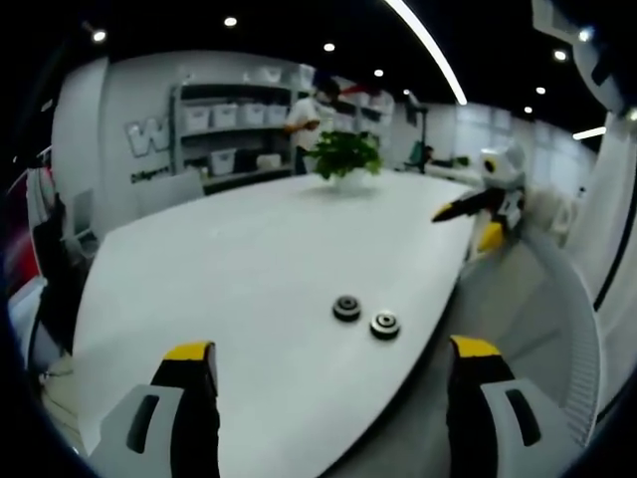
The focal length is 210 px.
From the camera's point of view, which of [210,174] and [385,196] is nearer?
[385,196]

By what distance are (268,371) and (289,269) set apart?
22.9 centimetres

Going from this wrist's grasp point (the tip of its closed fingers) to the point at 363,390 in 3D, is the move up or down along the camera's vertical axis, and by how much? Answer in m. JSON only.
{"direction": "down", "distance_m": 0.110}

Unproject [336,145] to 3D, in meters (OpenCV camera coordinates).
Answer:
(0.049, -0.439, 0.876)

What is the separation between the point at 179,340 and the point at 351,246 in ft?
1.369

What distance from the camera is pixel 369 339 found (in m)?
0.268

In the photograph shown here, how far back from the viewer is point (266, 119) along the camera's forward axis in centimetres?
203.9

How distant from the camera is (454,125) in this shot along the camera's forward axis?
12.310ft

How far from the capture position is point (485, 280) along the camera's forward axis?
0.284m

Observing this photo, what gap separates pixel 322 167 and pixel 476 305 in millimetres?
851

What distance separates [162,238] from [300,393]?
65.2cm

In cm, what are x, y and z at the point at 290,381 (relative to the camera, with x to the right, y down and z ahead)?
(-4.2, 16.2, 20.8)

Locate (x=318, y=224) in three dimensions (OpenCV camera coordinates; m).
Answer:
(-0.021, -0.058, 0.633)

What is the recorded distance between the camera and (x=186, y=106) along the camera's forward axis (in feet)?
5.511

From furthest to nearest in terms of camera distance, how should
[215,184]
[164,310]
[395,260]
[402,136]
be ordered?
[402,136]
[215,184]
[395,260]
[164,310]

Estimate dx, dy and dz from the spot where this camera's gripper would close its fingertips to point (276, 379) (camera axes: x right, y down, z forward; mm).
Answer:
(-63, 103, 94)

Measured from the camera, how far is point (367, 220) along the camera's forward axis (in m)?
0.667

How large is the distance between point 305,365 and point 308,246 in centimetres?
31.6

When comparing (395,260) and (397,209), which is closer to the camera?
(395,260)

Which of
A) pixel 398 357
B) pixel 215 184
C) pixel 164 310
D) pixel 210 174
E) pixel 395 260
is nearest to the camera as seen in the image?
pixel 398 357

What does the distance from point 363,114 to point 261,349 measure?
4.055m

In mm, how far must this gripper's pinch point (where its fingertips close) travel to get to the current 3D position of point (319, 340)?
168

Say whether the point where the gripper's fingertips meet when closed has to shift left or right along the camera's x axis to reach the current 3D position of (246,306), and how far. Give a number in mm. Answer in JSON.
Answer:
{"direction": "left", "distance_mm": 135}

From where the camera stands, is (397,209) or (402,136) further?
(402,136)

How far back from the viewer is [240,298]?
0.337 m

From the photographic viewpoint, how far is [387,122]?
3.861 m

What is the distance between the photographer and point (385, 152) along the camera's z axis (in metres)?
4.224
